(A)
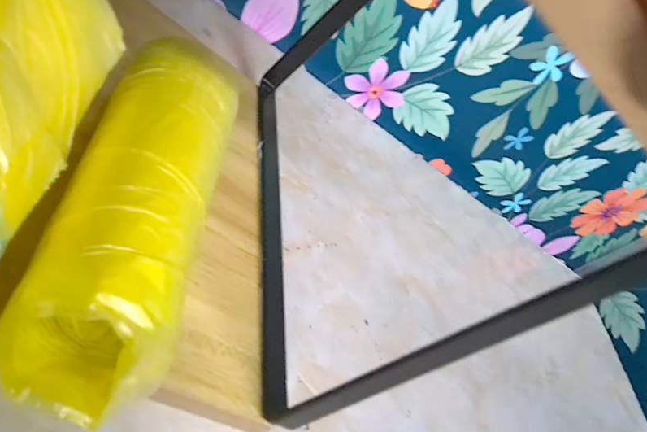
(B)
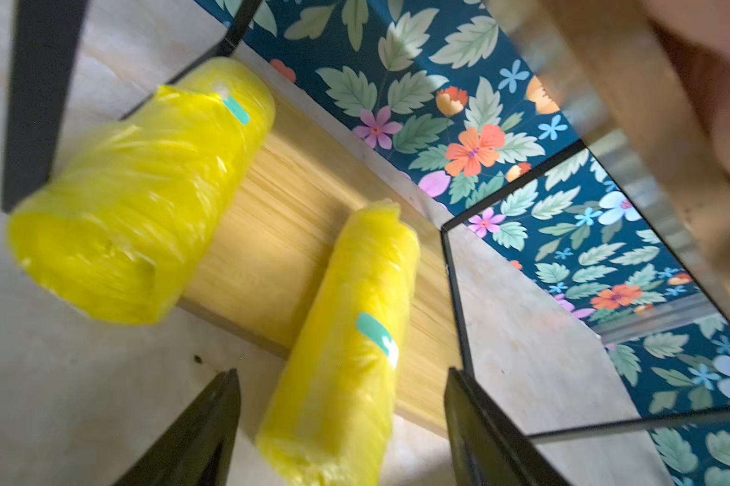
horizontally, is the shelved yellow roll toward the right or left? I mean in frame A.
left
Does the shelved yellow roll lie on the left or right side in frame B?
left
